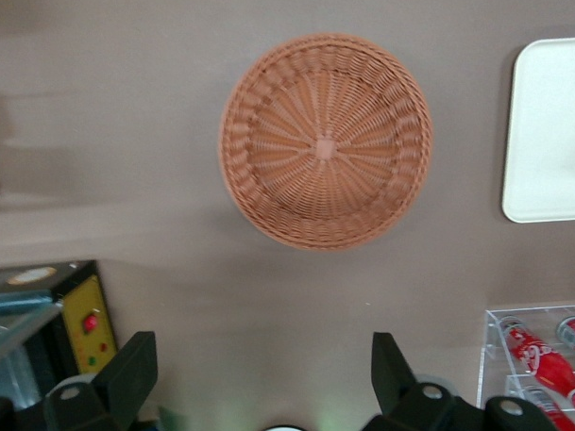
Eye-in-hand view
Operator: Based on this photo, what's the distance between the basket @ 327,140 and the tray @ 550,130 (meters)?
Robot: 0.336
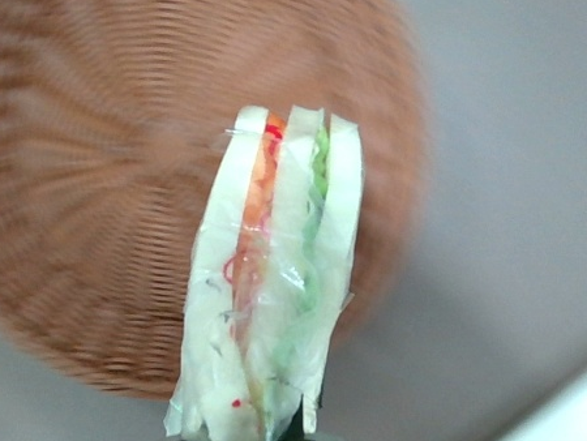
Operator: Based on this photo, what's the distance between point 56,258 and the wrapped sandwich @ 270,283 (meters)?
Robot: 0.252
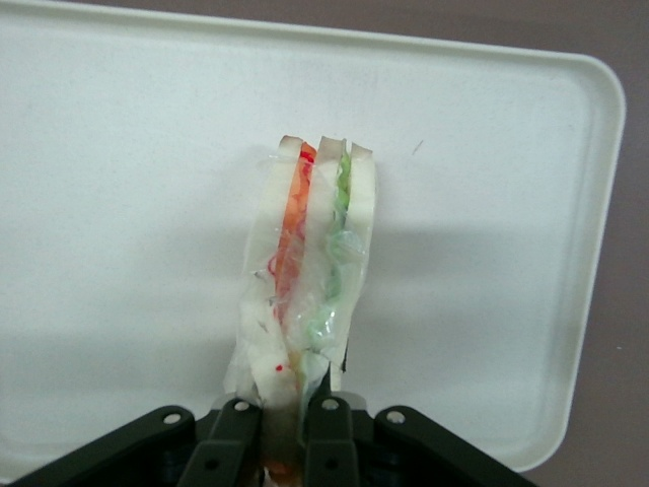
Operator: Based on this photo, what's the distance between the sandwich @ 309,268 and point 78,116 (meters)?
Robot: 0.165
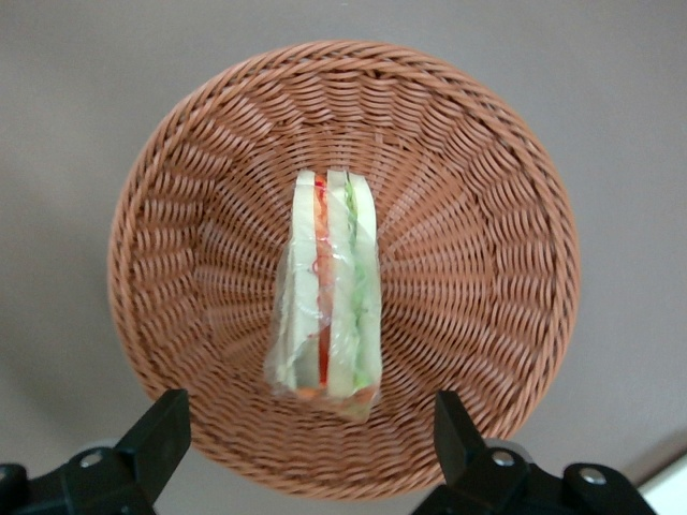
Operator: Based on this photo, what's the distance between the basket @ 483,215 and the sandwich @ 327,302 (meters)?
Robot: 0.143
